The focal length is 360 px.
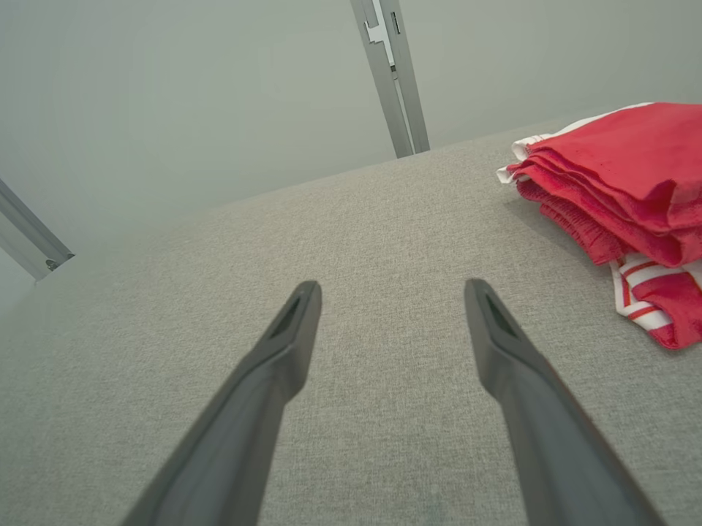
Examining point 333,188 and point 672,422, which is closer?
point 672,422

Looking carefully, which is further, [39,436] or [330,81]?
[330,81]

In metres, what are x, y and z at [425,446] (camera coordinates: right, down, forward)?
(0.039, 0.095, 0.184)

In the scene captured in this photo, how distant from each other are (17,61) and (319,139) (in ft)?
2.099

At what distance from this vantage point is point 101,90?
77.3cm

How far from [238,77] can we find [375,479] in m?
0.756

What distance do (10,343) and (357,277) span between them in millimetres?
435

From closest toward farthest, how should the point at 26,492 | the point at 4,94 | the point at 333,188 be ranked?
the point at 26,492 → the point at 333,188 → the point at 4,94

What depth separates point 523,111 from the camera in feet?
2.235

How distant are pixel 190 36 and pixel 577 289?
785 mm

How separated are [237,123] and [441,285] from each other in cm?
68.3

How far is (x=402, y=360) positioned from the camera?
0.221 metres

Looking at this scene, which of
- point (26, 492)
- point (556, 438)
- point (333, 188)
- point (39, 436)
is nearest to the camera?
point (556, 438)

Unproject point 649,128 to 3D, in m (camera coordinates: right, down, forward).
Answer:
(0.196, -0.088, 0.218)

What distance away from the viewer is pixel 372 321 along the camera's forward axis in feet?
0.823

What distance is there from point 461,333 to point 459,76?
0.608 metres

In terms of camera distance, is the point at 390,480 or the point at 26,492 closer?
the point at 390,480

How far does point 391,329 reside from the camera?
0.240 metres

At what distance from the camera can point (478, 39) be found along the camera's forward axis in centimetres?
62.0

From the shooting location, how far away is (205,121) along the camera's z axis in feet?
2.583

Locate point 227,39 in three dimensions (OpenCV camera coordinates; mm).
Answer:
(-230, -418, 682)

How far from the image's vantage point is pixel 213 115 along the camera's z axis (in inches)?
30.56

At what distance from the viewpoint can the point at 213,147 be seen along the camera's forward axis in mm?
821
